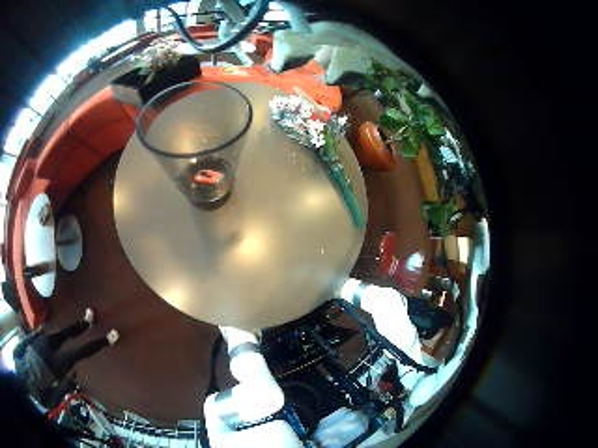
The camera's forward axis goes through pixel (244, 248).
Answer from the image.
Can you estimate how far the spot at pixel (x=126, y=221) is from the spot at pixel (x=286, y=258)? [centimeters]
46 centimeters

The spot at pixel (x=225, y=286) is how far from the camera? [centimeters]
37 centimeters

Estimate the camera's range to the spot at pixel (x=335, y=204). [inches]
16 inches

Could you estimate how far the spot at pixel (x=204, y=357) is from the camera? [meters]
1.15 meters

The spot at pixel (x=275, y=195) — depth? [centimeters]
37 centimeters

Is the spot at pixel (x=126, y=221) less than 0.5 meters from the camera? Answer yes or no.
yes

